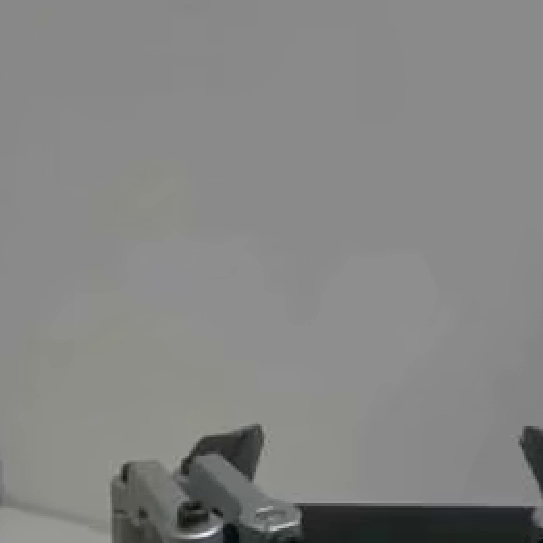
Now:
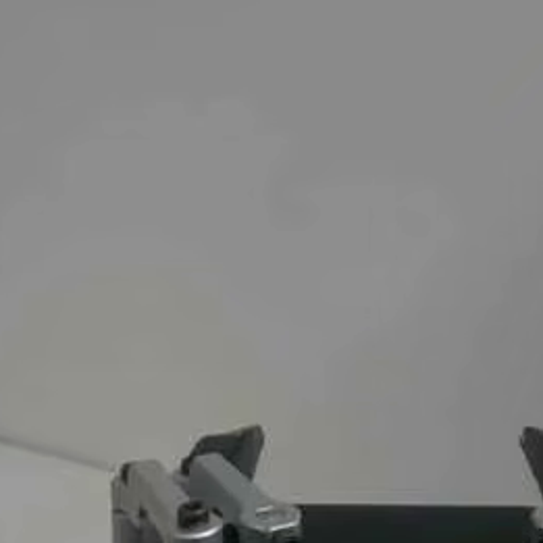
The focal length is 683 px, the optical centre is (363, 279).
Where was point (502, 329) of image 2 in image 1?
[534, 389]
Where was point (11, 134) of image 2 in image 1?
[49, 216]
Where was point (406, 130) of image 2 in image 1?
[429, 195]
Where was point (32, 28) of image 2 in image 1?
[65, 115]
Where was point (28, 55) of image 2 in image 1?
[62, 140]
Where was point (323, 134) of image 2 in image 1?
[347, 203]
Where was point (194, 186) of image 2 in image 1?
[224, 259]
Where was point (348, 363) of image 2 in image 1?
[383, 427]
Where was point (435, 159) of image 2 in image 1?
[459, 222]
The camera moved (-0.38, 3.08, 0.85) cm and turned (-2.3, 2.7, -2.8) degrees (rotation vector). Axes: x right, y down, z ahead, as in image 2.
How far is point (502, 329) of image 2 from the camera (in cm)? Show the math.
Same point in image 1: (534, 389)
Lens distortion: small
Without the rotation = (534, 389) rotated by (2.3, -2.7, 2.8) degrees = (494, 367)
Shift in y = 367 - 329 = 38 px
Pixels from centre = 367 - 279 = 88 px
Depth = (focal length * move down - pixels from centre * move ahead) / shift = (683 * 3.08 - 88 * 0.85) / 38 = (2103.64 - 74.8) / 38 = 2028.84 / 38 = 53.4 cm
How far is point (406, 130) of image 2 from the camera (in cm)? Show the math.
Same point in image 1: (429, 195)
Lens distortion: small
Without the rotation = (429, 195) rotated by (2.3, -2.7, 2.8) degrees = (402, 170)
Shift in y = 170 - 130 = 40 px
Pixels from centre = 170 - 279 = -109 px
Depth = (focal length * move down - pixels from centre * move ahead) / shift = (683 * 3.08 - (-109) * 0.85) / 40 = (2103.64 - (-92.65)) / 40 = 2196.29 / 40 = 54.9 cm
